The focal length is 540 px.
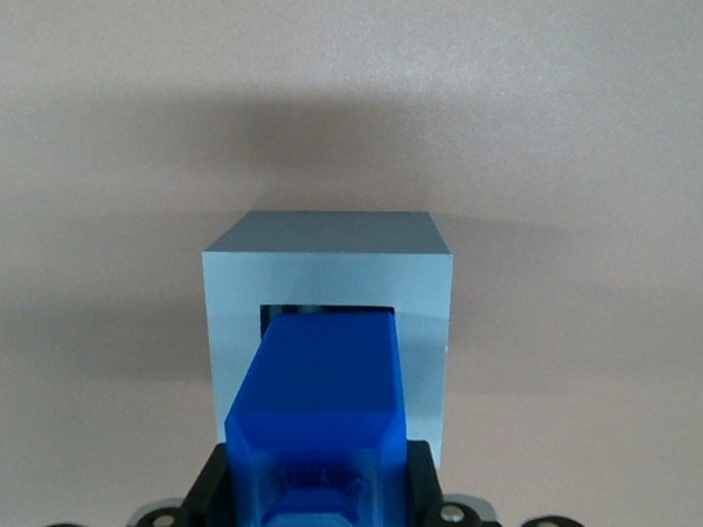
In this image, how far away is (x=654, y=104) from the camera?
0.826 feet

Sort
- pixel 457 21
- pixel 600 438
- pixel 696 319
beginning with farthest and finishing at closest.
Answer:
pixel 600 438, pixel 696 319, pixel 457 21

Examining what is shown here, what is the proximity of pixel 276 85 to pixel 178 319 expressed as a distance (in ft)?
0.432

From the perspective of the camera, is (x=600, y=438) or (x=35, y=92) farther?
(x=600, y=438)

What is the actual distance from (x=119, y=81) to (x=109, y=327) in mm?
128

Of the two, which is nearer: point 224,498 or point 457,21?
point 224,498

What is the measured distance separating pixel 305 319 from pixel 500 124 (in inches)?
5.39

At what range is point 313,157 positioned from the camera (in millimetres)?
263

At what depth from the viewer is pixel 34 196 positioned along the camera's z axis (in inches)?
10.72

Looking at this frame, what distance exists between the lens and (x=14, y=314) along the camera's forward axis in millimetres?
290

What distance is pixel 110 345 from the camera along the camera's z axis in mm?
293

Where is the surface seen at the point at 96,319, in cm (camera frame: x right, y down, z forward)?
(-13.7, 3.0, 29.0)

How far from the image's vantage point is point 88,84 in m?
0.257

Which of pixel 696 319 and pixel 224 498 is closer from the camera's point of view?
pixel 224 498

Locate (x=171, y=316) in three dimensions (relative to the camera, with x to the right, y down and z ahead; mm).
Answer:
(-96, 28, 288)

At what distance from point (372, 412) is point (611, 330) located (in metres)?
0.197

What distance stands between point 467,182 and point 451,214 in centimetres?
1.7

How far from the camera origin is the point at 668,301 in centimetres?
27.8

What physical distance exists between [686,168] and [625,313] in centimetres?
7.8

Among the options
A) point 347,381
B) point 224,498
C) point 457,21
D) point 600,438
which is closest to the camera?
point 224,498

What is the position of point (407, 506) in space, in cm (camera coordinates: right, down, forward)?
(1.4, 6.0, 13.2)

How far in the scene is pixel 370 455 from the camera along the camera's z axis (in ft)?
0.438

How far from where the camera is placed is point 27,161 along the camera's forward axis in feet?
0.878
